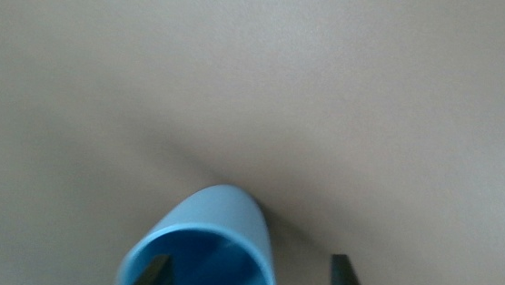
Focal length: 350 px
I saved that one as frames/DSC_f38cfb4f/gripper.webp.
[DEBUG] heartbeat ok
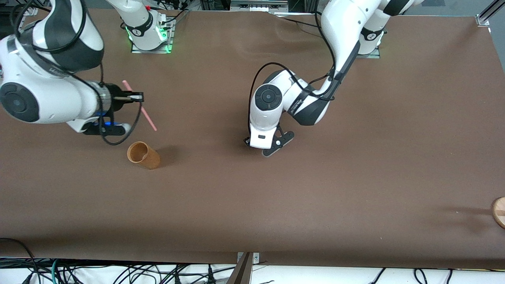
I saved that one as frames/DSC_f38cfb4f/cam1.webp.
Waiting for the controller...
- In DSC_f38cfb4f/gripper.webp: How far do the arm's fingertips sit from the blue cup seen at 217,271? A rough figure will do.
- The blue cup seen at 217,271 is 7 centimetres away.
